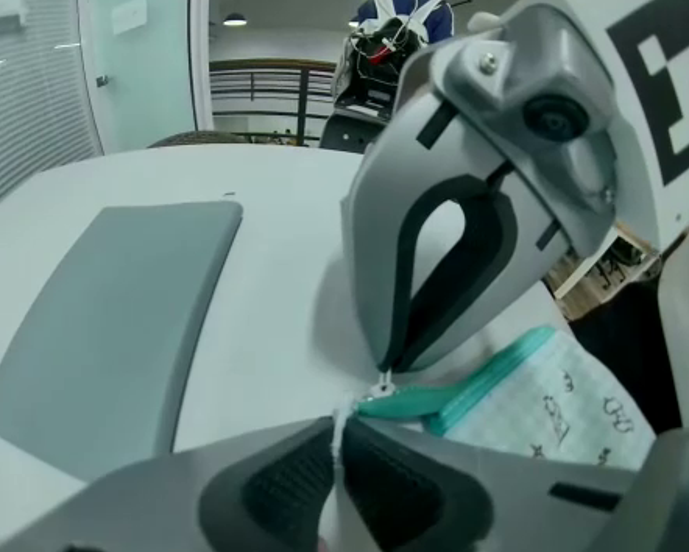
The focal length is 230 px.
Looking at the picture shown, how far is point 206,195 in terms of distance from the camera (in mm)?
223

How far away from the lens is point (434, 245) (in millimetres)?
221

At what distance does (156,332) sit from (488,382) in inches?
6.81

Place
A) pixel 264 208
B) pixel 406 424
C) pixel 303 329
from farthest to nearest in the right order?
pixel 264 208 > pixel 303 329 > pixel 406 424

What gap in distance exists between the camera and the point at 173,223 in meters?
0.161

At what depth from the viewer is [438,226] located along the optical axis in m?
0.250

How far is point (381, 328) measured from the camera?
10.7cm

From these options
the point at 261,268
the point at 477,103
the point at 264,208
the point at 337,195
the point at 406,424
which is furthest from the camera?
the point at 337,195

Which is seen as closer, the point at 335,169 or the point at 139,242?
the point at 139,242

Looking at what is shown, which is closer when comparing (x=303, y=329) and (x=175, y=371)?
(x=175, y=371)

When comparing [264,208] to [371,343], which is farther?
[264,208]

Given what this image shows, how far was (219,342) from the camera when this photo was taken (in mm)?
117

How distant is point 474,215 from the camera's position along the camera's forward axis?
0.357ft

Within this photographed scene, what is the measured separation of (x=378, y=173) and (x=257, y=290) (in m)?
0.102

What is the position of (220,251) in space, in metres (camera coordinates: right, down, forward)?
(-0.085, -0.018, 0.152)

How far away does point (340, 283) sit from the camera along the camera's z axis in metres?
0.164

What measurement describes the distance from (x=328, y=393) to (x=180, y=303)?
3.75 inches

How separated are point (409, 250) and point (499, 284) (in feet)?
0.163

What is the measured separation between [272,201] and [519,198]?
0.208 meters

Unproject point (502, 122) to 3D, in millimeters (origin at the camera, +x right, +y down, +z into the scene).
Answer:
(61, -62, 75)

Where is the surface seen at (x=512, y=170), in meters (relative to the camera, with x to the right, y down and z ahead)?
(0.072, -0.047, 0.086)

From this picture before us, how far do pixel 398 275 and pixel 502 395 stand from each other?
8.0cm

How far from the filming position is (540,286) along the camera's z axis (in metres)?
0.207
